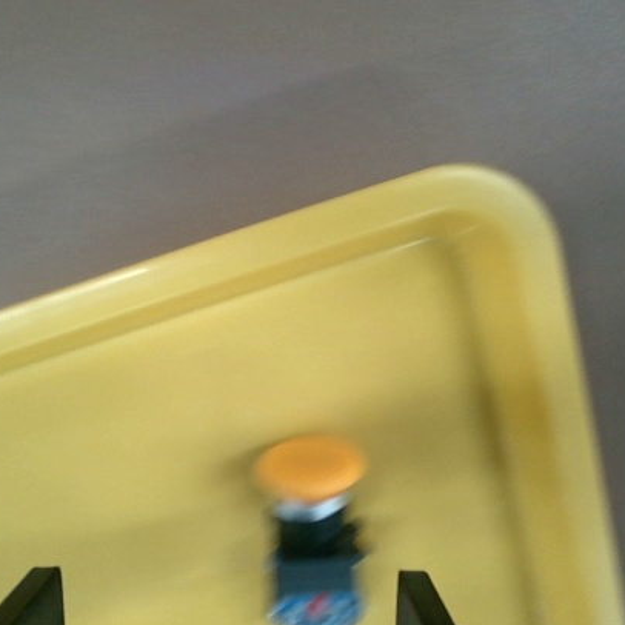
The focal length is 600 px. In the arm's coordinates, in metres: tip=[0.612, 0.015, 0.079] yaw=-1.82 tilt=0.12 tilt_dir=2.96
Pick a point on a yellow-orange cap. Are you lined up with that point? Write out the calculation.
Yellow-orange cap: pixel (308, 468)
Where the gripper would land: (245, 470)
Error right in the image ~ 0.024 m
Error up in the image ~ 0.009 m
Image right, in the arm's axes = (cos(yaw), sin(yaw)) = (cos(-1.82), sin(-1.82)) = (-0.247, -0.969)
Image up, in the arm's axes = (-sin(yaw), cos(yaw)) = (0.969, -0.247)
Move = error right * image right + error up * image up = 0.024 * (-0.247, -0.969) + 0.009 * (0.969, -0.247) = (0.003, -0.025) m
New position = tip + move = (0.612, 0.015) + (0.003, -0.025) = (0.615, -0.010) m
Distance to move = sqrt(0.003**2 + (-0.025)**2) = 0.025 m
Lined up (within 0.02 m)? 0.025 >= 0.02, so no
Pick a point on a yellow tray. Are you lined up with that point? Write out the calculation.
Yellow tray: pixel (79, 430)
Where the gripper would land: (245, 470)
Error right in the image ~ -0.066 m
Error up in the image ~ 0.018 m
Image right, in the arm's axes = (cos(yaw), sin(yaw)) = (cos(-1.82), sin(-1.82)) = (-0.247, -0.969)
Image up, in the arm's axes = (-sin(yaw), cos(yaw)) = (0.969, -0.247)
Move = error right * image right + error up * image up = -0.066 * (-0.247, -0.969) + 0.018 * (0.969, -0.247) = (0.034, 0.060) m
New position = tip + move = (0.612, 0.015) + (0.034, 0.060) = (0.646, 0.075) m
Distance to move = sqrt(0.034**2 + 0.060**2) = 0.069 m
Lined up (within 0.02 m)? 0.069 >= 0.02, so no
